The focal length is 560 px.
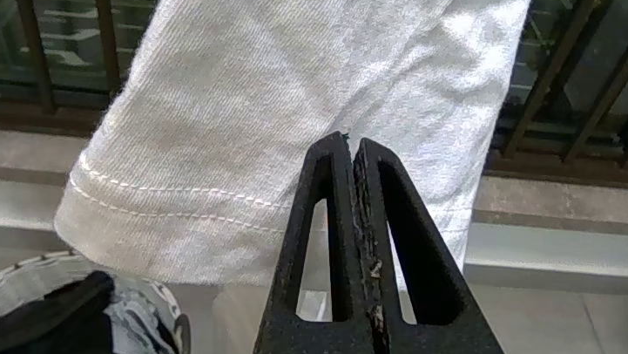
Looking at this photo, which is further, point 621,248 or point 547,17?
point 621,248

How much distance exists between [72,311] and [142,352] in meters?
0.116

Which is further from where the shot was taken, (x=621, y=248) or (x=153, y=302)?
(x=621, y=248)

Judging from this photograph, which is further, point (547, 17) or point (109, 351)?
point (547, 17)

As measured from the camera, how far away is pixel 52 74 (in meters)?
1.014

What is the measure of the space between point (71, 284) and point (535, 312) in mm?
959

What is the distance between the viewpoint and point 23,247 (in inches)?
47.10

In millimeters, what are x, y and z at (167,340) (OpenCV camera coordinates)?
(-216, 242, 829)

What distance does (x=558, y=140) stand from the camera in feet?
3.763

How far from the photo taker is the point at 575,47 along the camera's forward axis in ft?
3.258

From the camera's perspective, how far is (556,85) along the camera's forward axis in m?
1.055

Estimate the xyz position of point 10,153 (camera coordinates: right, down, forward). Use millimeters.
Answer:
(-561, -44, 1025)

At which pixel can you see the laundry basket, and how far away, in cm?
[31, 281], 82.6 cm

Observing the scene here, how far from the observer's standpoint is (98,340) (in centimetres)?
80.6

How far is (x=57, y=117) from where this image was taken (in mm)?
1038

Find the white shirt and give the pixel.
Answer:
[335, 29]

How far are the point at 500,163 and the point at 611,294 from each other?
18.97 inches

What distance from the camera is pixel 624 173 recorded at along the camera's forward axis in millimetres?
1128

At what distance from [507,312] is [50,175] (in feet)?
3.227
